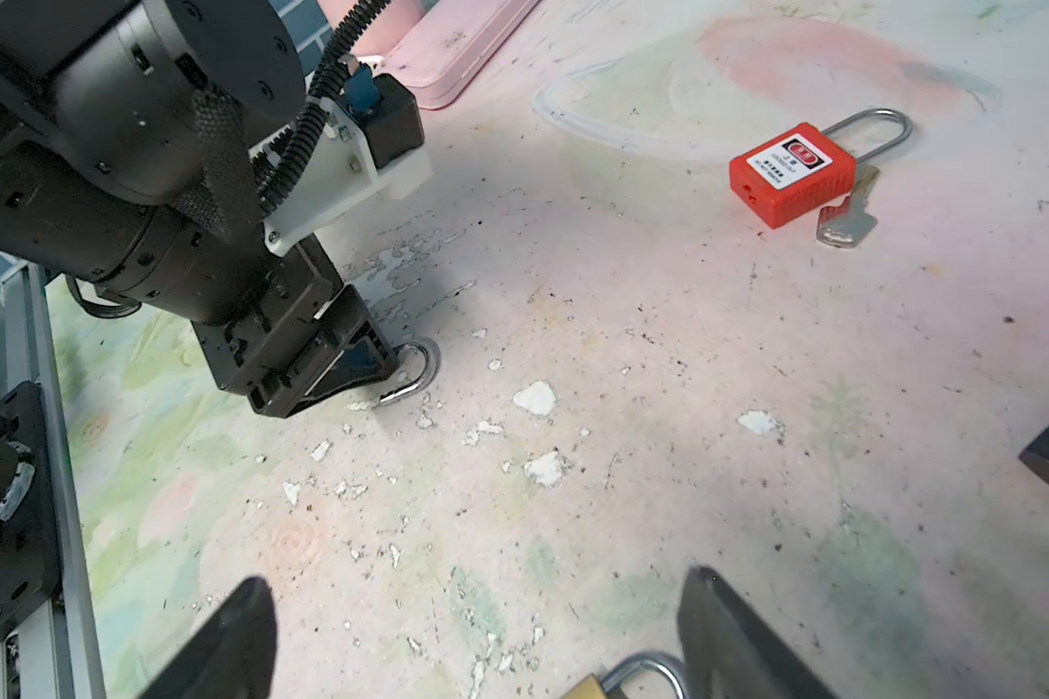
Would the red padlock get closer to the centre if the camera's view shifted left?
no

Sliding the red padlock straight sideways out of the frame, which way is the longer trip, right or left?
left

